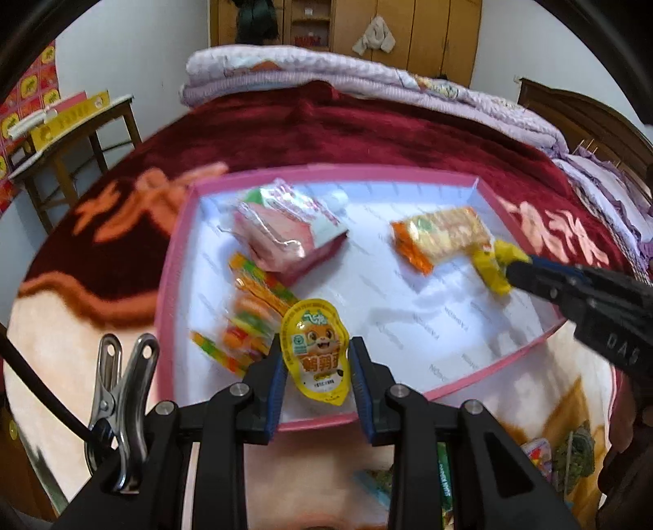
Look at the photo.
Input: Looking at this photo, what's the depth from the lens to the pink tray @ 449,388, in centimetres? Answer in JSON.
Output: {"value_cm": 10.1}
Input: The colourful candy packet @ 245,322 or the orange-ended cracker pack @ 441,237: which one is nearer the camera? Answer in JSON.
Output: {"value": "colourful candy packet"}
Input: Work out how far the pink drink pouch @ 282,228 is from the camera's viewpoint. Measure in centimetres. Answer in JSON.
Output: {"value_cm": 14.5}
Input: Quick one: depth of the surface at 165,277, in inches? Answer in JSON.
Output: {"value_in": 4.7}
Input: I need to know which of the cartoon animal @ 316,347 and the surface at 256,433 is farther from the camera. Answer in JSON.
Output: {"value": "cartoon animal @ 316,347"}
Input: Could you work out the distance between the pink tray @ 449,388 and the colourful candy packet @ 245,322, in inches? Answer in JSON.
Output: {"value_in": 4.2}
